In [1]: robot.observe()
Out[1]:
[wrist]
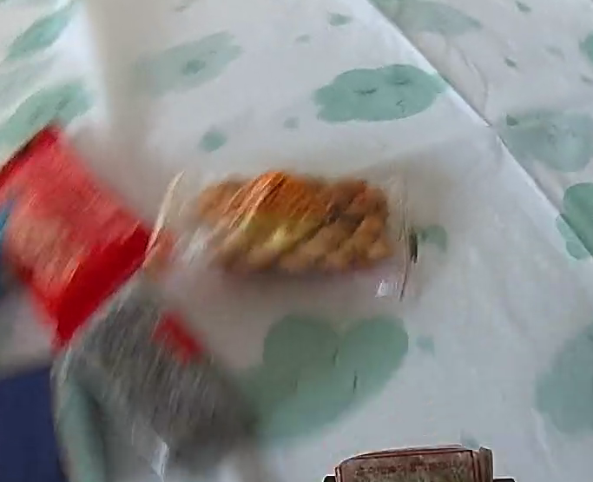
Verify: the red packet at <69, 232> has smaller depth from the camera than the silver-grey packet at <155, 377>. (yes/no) No.
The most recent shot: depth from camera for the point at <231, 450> About 16.8 centimeters.
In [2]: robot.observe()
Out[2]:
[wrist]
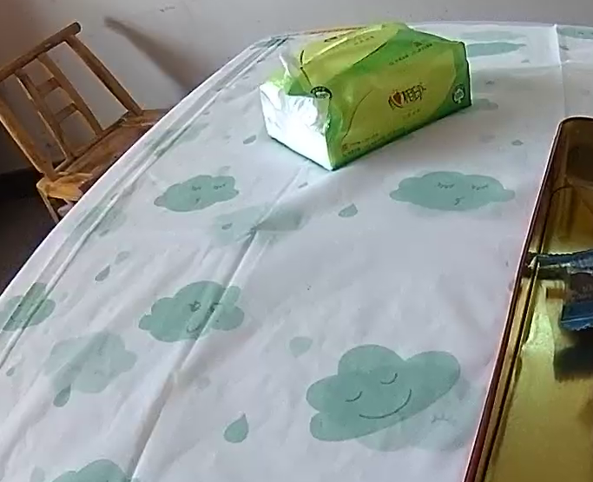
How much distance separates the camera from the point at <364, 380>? About 22.3 centimeters.
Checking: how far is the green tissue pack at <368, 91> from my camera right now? About 35.6 centimeters.
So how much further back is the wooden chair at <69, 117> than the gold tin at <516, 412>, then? About 132.1 centimeters.
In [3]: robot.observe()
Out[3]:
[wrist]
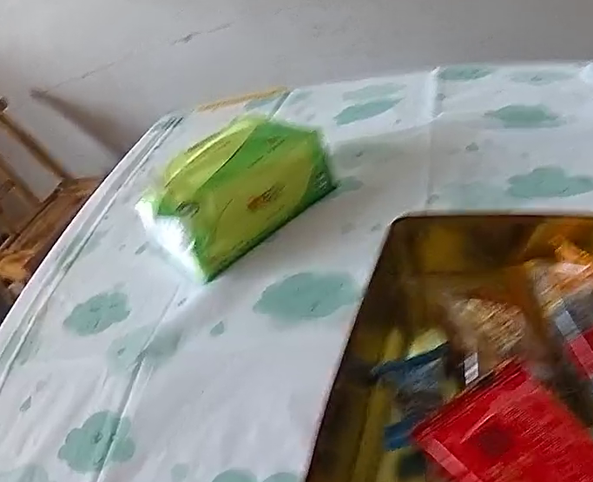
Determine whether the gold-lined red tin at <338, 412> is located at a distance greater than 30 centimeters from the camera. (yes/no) No.
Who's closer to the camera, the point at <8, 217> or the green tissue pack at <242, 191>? The green tissue pack at <242, 191>.
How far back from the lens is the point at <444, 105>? About 50.5 centimeters.
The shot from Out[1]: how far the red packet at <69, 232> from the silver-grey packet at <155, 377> About 8.4 centimeters.
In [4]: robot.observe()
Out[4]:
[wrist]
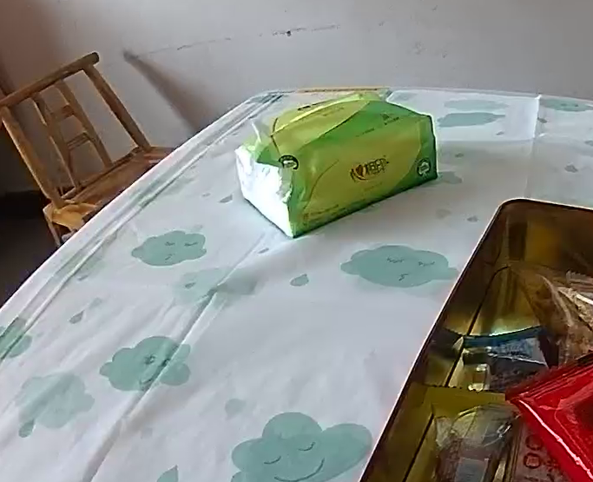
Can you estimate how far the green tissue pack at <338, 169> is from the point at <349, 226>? About 4.2 centimeters.
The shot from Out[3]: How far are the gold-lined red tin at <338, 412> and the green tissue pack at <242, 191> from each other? About 21.0 centimeters.
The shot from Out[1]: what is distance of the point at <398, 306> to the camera About 19.7 centimeters.
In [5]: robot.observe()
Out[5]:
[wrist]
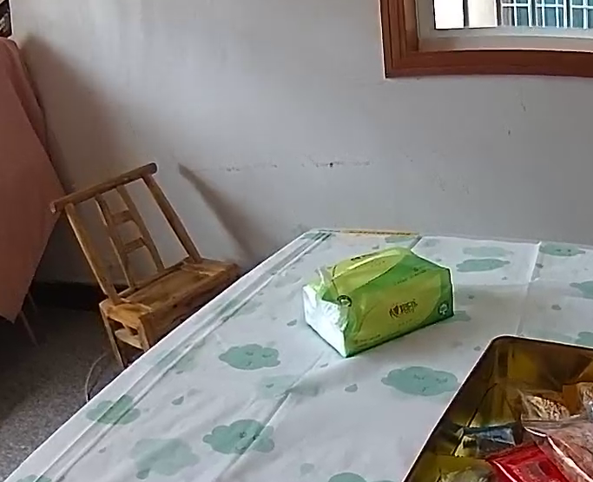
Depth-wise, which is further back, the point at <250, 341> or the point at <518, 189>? The point at <518, 189>.
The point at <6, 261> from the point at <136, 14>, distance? About 106.2 centimeters.
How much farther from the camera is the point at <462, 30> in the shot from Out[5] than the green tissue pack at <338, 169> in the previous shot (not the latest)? 103.9 centimeters.
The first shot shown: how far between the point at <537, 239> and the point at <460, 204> About 3.7 centimeters.
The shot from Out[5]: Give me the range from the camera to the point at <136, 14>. About 176.6 centimeters.
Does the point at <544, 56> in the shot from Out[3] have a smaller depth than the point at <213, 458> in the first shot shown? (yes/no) No.
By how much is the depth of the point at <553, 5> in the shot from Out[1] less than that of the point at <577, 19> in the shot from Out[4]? 69.0 centimeters.
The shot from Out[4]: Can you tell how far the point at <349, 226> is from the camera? About 38.4 centimeters.
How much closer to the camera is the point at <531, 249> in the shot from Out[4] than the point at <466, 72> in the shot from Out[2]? 9.1 centimeters.
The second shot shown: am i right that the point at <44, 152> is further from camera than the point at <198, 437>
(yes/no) Yes.
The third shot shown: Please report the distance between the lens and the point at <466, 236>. About 28.8 centimeters.
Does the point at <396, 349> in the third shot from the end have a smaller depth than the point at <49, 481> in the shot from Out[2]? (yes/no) No.
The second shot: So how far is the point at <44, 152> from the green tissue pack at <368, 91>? About 141.1 centimeters.
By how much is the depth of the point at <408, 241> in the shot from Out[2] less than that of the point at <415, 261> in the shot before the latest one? 4.8 centimeters.
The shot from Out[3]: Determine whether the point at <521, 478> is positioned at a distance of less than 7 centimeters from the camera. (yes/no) No.
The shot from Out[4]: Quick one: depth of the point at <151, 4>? About 148.9 centimeters.
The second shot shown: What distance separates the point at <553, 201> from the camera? About 24.6 centimeters.
